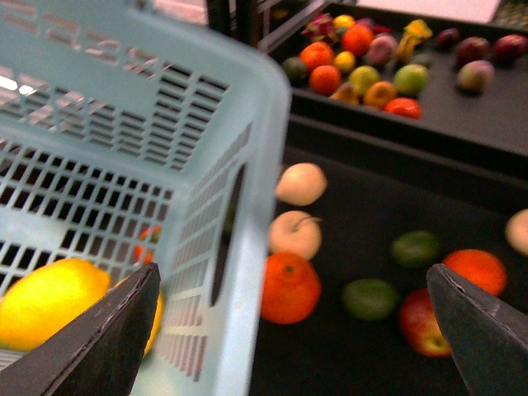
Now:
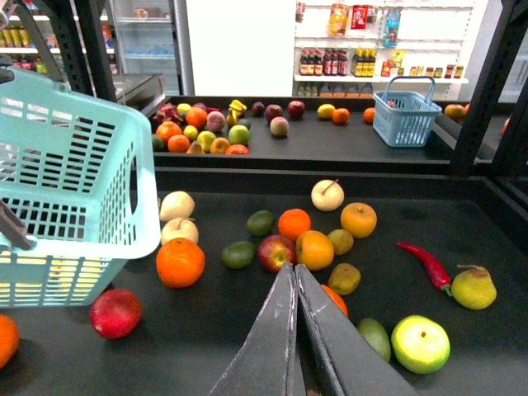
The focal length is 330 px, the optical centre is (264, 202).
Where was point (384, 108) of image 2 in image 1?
out of view
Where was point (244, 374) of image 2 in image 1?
on the gripper
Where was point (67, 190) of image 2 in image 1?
[151, 162]
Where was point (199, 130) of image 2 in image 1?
[356, 61]
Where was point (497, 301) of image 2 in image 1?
out of view
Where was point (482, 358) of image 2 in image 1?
out of view
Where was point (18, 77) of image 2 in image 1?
out of view
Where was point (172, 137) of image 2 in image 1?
[319, 68]
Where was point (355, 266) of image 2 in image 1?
out of view
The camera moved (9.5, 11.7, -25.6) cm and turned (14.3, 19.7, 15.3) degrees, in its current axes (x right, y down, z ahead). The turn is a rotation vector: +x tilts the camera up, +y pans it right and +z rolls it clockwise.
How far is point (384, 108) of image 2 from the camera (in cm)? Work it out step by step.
In image 1: out of view, so can't triangulate
Depth ≈ 126.6 cm
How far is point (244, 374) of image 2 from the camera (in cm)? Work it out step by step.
In image 1: it moves with the camera, so can't triangulate
Depth ≈ 6.0 cm
